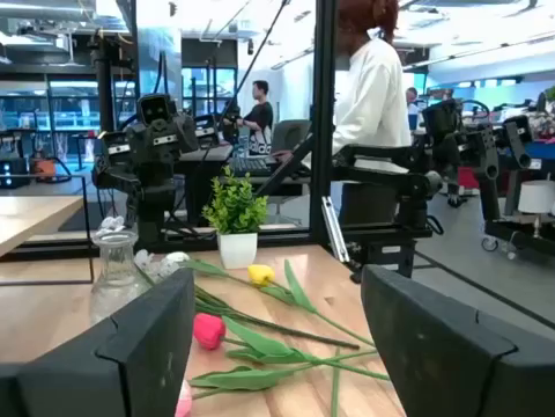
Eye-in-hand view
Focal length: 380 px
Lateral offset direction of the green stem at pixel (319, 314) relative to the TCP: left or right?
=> right
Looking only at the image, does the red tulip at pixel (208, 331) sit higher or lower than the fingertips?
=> Lower.
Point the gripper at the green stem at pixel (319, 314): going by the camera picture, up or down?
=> down
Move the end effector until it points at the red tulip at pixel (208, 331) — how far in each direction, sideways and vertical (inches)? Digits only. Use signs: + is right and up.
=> -1.9, -8.8
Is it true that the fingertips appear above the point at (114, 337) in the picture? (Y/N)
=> Y.
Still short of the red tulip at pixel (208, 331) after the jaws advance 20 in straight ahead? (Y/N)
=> N.
